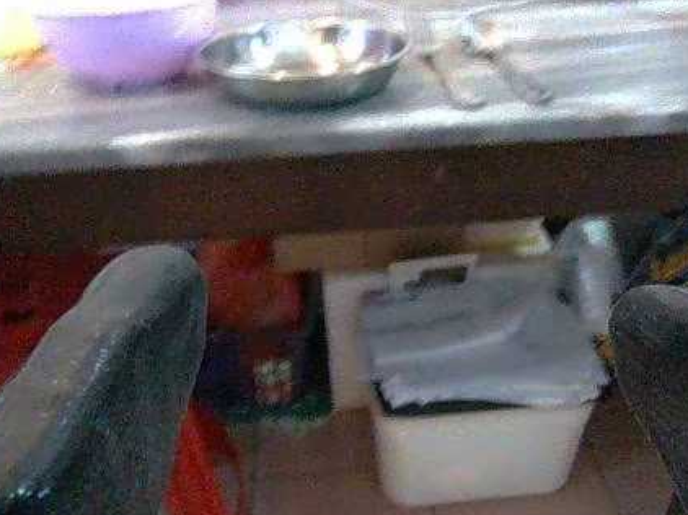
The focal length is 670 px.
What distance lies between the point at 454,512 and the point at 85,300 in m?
0.986

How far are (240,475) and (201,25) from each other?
0.765m

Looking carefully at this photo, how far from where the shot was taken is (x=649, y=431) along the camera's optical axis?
95mm

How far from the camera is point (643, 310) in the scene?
0.320 ft

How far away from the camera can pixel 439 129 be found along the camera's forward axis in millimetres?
425

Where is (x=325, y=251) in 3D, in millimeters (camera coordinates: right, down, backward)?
(-27, -9, -1017)

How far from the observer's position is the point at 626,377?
0.101m

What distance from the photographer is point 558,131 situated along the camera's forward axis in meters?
0.432

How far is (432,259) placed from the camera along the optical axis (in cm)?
99.9

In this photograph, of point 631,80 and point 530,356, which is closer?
point 631,80

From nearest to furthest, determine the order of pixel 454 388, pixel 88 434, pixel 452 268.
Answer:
pixel 88 434, pixel 454 388, pixel 452 268

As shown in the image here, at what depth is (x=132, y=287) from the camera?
0.278ft

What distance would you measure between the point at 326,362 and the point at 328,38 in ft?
2.392

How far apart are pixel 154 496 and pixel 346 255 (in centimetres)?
93.8

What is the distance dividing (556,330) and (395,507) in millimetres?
357

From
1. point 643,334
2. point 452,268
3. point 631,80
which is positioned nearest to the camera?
point 643,334

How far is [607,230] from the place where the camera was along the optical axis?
1088 mm

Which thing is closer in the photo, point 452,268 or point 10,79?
point 10,79

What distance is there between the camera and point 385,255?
3.364 feet

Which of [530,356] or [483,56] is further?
[530,356]

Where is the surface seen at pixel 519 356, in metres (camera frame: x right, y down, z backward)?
(0.244, 0.137, -0.911)

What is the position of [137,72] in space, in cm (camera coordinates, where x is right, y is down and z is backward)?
(-15.0, -13.5, -49.1)

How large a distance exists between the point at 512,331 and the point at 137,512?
904 millimetres
